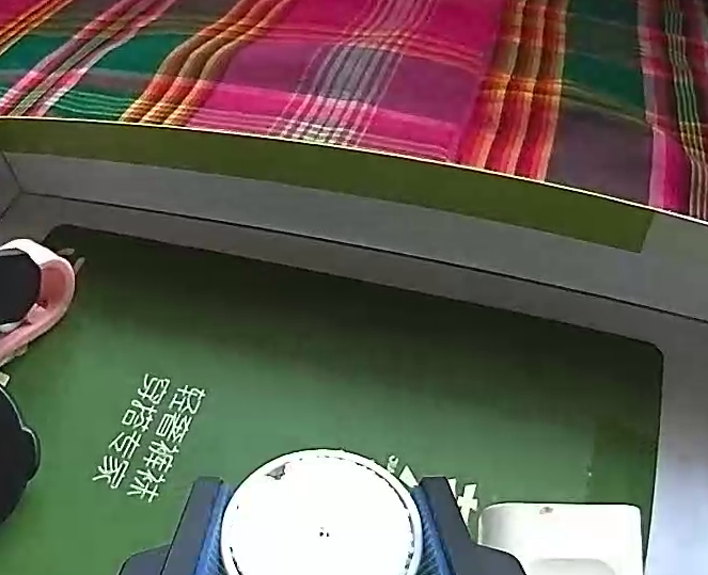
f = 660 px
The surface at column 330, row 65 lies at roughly 25.0 centimetres from the camera.
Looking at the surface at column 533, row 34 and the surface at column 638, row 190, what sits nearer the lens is the surface at column 638, row 190.
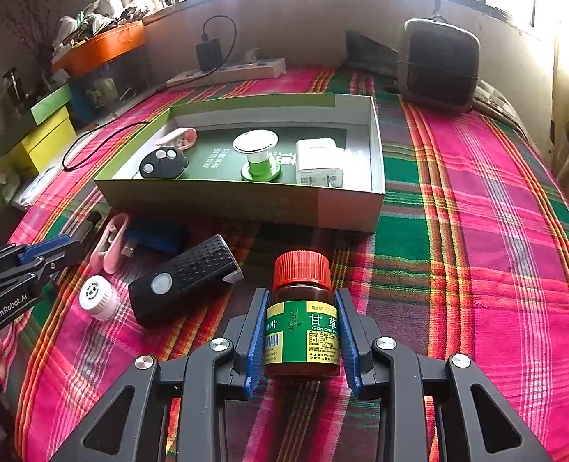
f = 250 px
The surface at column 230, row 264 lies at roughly 12.8 centimetres from the camera.
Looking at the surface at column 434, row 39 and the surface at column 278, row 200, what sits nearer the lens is the surface at column 278, row 200.
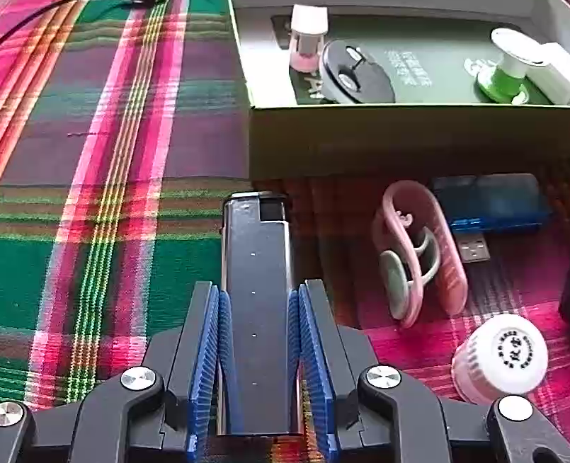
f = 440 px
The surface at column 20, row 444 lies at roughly 5.6 centimetres from the camera.
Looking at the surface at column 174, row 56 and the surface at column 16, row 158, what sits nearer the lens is the surface at column 16, row 158.
